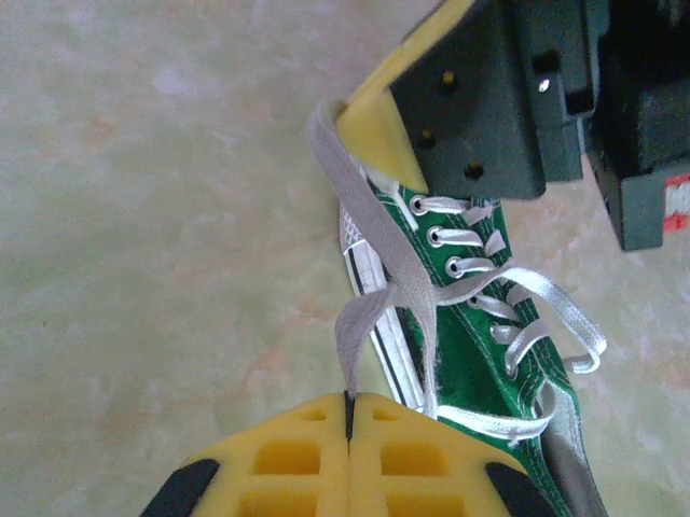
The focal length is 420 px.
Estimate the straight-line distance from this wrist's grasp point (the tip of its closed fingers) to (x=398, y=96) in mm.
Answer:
80

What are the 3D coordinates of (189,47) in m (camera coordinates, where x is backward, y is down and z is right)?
(-0.213, -0.107, -0.079)

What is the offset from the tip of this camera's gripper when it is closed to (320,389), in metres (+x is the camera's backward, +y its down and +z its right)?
(-0.092, 0.028, -0.012)

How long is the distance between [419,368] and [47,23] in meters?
0.223

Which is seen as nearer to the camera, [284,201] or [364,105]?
[364,105]

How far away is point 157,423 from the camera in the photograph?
0.511ft

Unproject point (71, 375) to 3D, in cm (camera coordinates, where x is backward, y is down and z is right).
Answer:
(-14.9, 4.2, -9.7)

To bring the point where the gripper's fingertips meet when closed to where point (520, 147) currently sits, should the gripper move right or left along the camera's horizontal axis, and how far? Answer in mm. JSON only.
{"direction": "right", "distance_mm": 48}

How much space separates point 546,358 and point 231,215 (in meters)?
0.146

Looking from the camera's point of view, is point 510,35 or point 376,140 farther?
point 376,140

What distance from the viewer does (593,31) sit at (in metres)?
0.098

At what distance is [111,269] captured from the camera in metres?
0.165

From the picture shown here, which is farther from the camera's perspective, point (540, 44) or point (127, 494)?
point (127, 494)

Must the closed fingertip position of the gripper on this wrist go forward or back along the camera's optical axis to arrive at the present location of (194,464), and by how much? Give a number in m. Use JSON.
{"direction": "back", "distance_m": 0.032}

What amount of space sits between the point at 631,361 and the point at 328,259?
0.766ft

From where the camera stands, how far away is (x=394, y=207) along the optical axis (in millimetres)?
201

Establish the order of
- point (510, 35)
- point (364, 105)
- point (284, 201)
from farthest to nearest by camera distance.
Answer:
point (284, 201) > point (364, 105) > point (510, 35)

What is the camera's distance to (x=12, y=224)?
0.509 ft

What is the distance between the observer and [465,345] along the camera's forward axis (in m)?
0.184

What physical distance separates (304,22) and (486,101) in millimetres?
186

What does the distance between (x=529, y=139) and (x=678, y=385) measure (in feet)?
0.976

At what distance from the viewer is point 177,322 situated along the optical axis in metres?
0.170

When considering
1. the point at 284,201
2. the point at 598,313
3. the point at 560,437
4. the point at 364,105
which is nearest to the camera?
the point at 364,105

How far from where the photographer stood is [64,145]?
17.2 cm

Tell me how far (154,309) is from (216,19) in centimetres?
16.0

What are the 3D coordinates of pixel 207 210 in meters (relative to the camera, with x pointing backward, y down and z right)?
(-0.191, -0.021, -0.062)

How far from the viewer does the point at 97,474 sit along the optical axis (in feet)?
0.470
